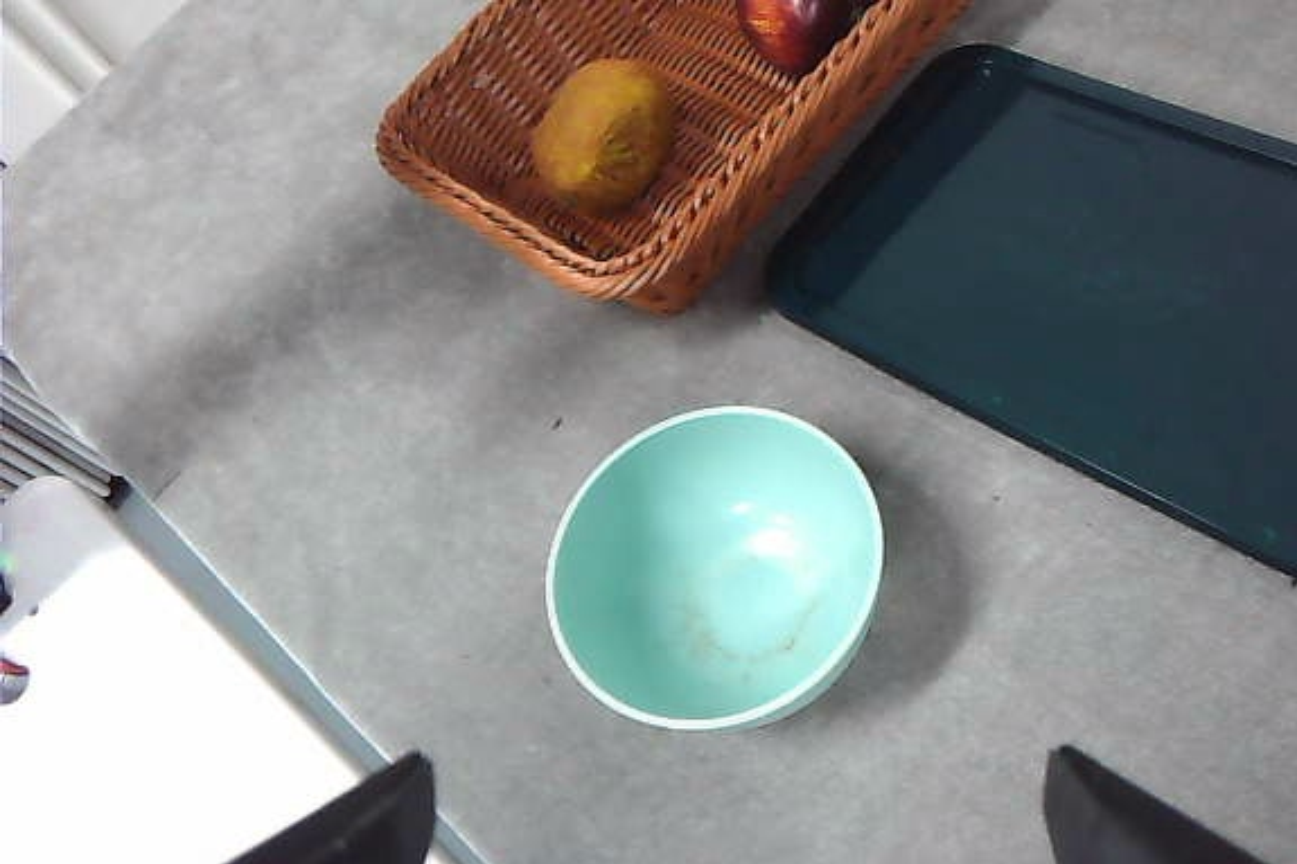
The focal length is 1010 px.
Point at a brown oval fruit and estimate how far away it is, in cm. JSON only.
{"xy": [603, 134], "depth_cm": 44.8}
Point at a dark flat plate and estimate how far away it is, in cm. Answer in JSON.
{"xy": [1128, 280], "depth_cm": 40.2}
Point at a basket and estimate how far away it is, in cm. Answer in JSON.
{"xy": [657, 136], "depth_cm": 46.0}
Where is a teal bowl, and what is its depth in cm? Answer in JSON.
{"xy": [718, 567], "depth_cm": 39.9}
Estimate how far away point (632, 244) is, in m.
0.478
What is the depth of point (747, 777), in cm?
36.7
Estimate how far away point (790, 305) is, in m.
0.443
